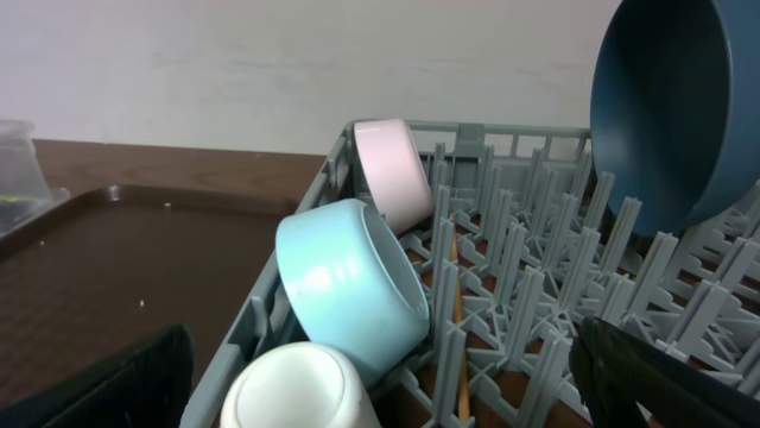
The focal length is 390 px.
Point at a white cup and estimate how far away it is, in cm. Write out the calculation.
Pixel: (299, 390)
Edges: (232, 385), (362, 385)
Span in the image = 362 - 232 = 130 px
Actual span ≈ 5.6 cm
Depth = focal length * actual span / span in the image = 390 * 5.6 / 130 = 16.8 cm
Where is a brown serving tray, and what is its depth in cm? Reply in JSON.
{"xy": [140, 257], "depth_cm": 39.3}
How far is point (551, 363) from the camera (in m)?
0.21
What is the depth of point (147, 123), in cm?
64.1
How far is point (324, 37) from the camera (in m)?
0.54
